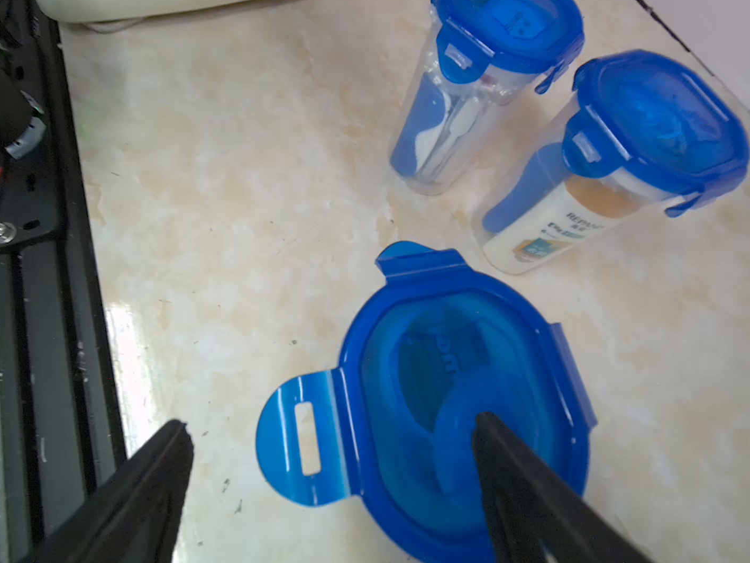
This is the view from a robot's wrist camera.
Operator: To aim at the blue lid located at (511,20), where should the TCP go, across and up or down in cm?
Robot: 10.0 centimeters right, then 9.9 centimeters up.
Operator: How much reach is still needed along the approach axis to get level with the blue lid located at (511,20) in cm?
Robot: Around 16.8 centimeters.
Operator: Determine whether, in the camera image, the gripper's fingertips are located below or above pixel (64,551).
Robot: Above.
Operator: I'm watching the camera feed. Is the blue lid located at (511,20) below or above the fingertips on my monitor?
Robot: Above.
